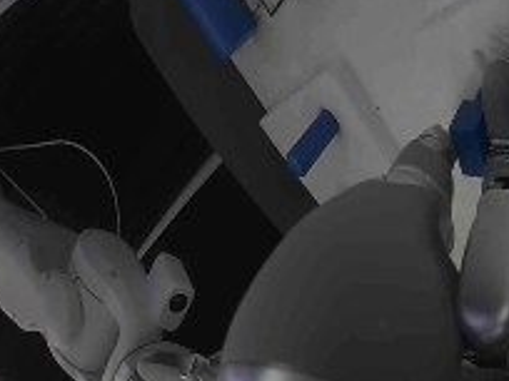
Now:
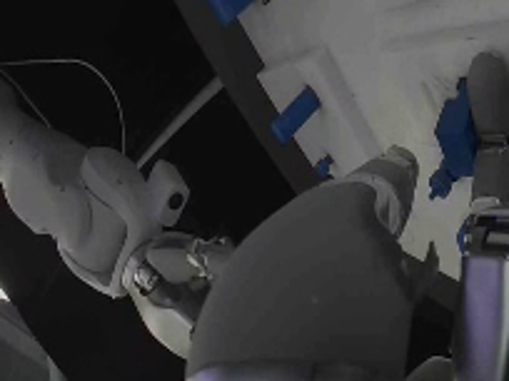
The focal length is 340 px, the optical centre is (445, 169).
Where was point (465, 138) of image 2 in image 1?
moved
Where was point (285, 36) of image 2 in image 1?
[291, 64]
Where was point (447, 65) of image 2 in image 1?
out of view
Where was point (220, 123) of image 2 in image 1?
[219, 204]
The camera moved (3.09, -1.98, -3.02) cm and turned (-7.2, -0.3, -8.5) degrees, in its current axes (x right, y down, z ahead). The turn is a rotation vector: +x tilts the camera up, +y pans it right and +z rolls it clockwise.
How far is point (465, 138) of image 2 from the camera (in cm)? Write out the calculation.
Same point in image 1: it moved, so can't triangulate
Depth: about 12.3 cm
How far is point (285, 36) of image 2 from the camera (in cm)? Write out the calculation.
Same point in image 1: (291, 64)
Lens distortion: too large to triangulate
Depth: about 24.9 cm
